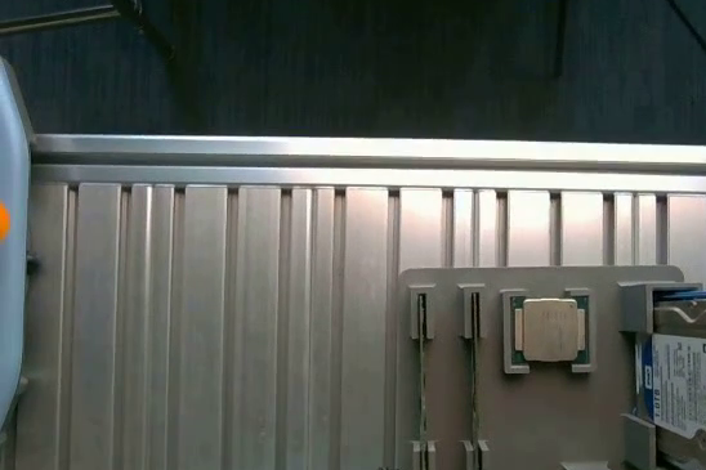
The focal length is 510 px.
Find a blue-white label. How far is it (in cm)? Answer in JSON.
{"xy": [688, 375], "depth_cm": 29.1}
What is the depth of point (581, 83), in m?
1.247
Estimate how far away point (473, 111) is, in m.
1.236
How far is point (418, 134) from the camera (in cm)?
123.1
